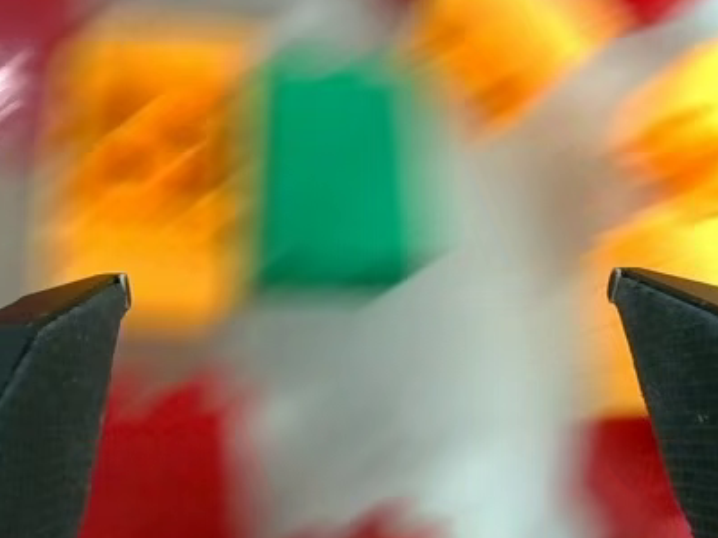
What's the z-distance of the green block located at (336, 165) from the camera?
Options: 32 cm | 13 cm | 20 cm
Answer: 13 cm
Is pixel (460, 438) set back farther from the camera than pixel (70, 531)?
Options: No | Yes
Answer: Yes
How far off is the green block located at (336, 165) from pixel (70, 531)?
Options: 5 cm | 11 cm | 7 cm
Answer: 7 cm
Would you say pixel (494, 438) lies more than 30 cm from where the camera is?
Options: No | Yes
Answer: No
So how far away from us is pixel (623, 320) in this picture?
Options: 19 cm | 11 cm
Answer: 11 cm
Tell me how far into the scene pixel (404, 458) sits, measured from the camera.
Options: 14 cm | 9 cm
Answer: 14 cm
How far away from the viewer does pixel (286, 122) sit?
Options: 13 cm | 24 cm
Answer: 13 cm
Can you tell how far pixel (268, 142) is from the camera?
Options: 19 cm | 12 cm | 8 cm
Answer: 12 cm
